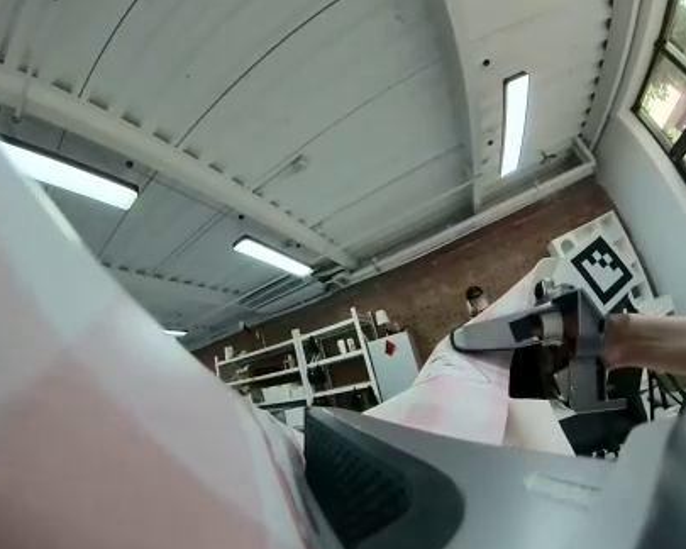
> Tell me whether the surface at <290, 210> is closer to the camera than the surface at <149, 124>. Yes or no?
no
> Tell me whether the surface at <454, 241> is closer to the camera than the surface at <300, 149>. Yes or no?
no
> Tell me whether the surface at <138, 66> is closer to the camera than the surface at <346, 212>. Yes or no?
yes
> Are the camera and the surface at <402, 104> separated by more than 0.8 meters? Yes or no?
yes
> Please give distance of the surface at <402, 104> from the surface at <149, 124>.
approximately 1.79 meters
